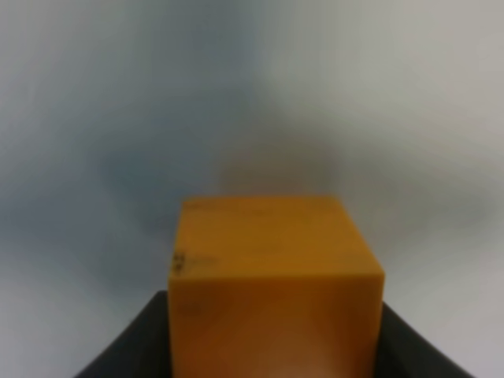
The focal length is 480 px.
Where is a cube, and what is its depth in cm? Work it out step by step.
Pixel: (276, 284)
Edge pixels: (168, 287), (383, 287)
Size in pixels = 383 - 168 = 215 px
Actual size: about 4.2 cm
Depth = focal length * actual size / size in pixels = 480 * 4.2 / 215 = 9.4 cm
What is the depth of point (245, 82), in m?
0.130
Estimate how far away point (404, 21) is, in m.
0.127
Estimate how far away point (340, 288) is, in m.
0.095
